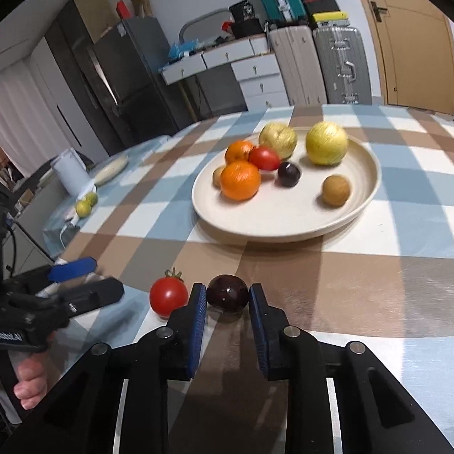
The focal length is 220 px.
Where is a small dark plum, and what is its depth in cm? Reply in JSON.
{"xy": [227, 291], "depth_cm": 12.5}
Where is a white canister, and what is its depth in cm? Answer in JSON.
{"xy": [67, 164], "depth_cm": 80.5}
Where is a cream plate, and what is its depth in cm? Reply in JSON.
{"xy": [280, 214], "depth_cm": 19.7}
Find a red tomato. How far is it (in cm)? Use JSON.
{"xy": [264, 158], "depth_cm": 21.3}
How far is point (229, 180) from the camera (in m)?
0.211
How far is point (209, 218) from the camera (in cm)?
20.0
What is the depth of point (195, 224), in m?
0.234
